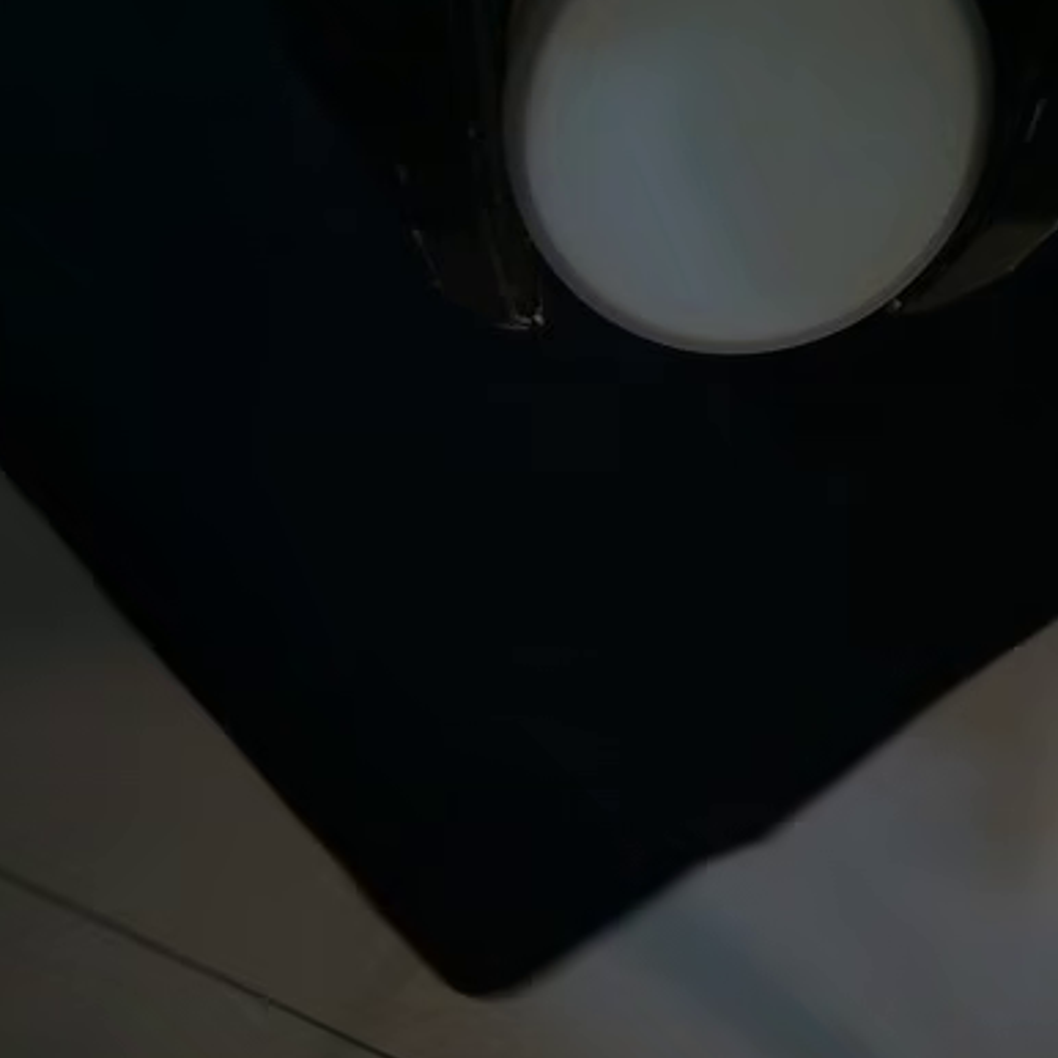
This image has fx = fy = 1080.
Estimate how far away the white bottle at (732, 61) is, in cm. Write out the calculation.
Actual size ≈ 3.3 cm
Endpoints: (508, 61), (990, 61)
Size in pixels = 990 - 508 = 482 px
Depth = focal length × actual size / size in pixels = 1080 × 3.3 / 482 = 7.4 cm
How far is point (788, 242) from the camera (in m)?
0.080
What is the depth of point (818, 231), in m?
0.079
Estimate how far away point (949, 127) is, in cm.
7.5
